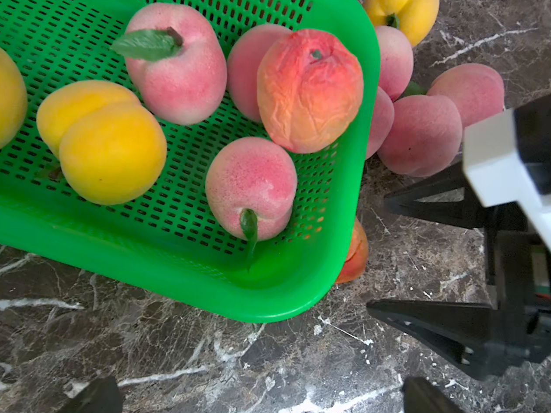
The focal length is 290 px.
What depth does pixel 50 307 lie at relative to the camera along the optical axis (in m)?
0.212

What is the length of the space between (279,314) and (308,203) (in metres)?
0.091

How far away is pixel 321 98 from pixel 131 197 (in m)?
0.148

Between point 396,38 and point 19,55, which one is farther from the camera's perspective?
point 396,38

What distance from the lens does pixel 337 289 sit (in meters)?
0.295

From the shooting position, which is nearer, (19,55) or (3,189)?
(3,189)

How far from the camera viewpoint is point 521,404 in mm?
333

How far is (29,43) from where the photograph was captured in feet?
0.830

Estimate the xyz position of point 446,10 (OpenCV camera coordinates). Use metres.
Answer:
(0.255, -0.274, 0.475)

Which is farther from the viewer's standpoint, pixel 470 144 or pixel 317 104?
pixel 317 104

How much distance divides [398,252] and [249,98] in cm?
22.1

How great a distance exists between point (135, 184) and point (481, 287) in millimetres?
390

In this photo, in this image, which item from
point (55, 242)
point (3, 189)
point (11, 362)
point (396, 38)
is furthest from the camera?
point (396, 38)

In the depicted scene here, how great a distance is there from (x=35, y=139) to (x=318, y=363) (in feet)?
1.010

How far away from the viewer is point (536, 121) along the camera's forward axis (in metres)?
0.131

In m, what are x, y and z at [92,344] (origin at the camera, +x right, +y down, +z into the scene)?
(-0.142, 0.100, 0.214)

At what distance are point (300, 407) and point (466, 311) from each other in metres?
0.164

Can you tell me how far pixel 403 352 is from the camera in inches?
11.85

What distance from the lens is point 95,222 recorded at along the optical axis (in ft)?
0.756

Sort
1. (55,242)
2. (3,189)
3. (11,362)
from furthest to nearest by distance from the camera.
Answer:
1. (3,189)
2. (11,362)
3. (55,242)

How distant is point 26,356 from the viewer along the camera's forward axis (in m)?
0.199

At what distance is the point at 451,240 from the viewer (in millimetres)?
360

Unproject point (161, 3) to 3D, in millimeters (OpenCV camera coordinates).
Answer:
(-85, -140, 222)
